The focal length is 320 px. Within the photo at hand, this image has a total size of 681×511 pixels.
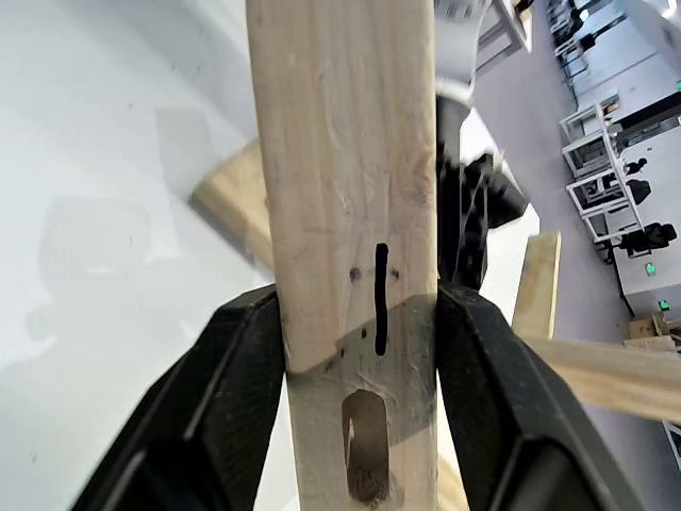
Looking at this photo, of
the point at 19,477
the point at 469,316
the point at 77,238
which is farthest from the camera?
the point at 77,238

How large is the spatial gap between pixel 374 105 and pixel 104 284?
0.177 metres

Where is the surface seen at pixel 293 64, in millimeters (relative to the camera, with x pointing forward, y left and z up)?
(76, 14, 48)

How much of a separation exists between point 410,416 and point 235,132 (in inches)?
10.15

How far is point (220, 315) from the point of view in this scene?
7.4 centimetres

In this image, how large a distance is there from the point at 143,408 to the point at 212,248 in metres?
0.176

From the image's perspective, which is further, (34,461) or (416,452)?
(34,461)

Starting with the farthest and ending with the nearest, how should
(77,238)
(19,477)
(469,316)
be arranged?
(77,238), (19,477), (469,316)

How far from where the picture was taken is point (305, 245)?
0.079 meters

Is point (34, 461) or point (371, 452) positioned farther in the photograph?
point (34, 461)

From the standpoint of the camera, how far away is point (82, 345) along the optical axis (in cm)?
15.9

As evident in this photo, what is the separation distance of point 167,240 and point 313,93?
16.8 centimetres

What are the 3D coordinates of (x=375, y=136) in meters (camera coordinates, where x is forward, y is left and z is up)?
(0.077, -0.005, 0.032)

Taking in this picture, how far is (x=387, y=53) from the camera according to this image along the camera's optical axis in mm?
75

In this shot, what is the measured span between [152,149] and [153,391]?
20.8 centimetres

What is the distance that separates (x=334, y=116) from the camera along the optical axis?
3.02 inches

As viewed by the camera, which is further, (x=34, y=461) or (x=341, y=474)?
(x=34, y=461)

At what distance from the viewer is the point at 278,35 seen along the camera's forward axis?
7.5cm

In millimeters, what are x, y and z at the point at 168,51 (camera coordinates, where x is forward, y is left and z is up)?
(243, 139, 165)

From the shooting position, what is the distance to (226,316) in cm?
7.3

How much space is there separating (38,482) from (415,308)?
0.589 feet

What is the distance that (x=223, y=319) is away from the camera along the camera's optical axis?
7.2cm

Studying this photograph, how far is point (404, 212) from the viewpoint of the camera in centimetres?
7.8
